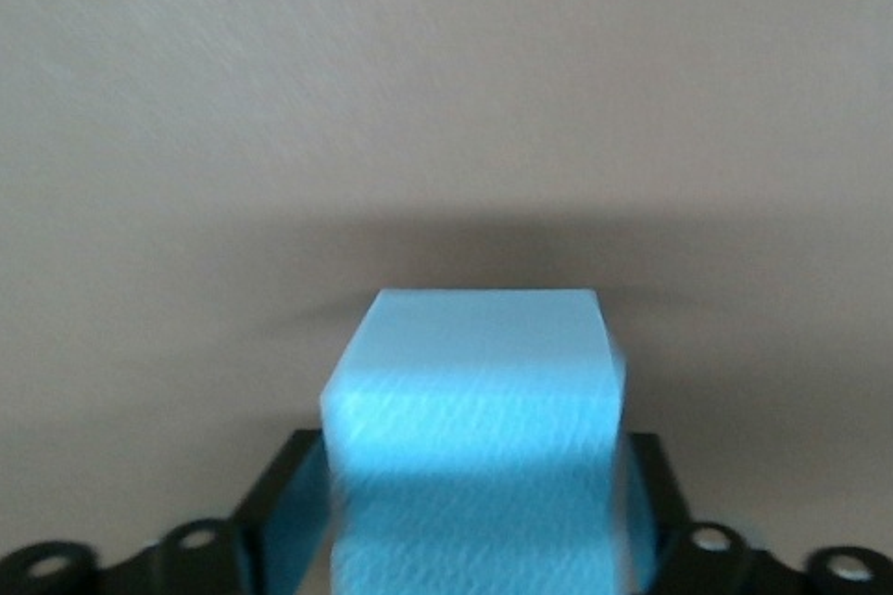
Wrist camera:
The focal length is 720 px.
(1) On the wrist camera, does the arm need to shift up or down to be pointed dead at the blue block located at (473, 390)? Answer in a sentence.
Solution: To face the blue block located at (473, 390) head-on, the arm should shift in its camera frame up.
